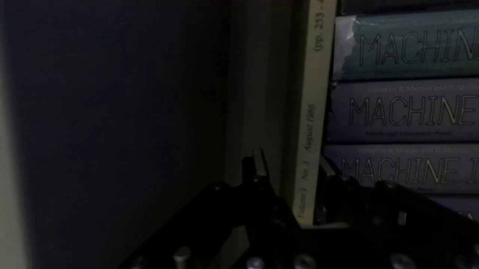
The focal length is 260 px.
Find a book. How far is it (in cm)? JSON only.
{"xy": [414, 45], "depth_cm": 16.2}
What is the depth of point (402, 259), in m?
0.07
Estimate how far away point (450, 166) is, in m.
0.18
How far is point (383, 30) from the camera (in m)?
0.16
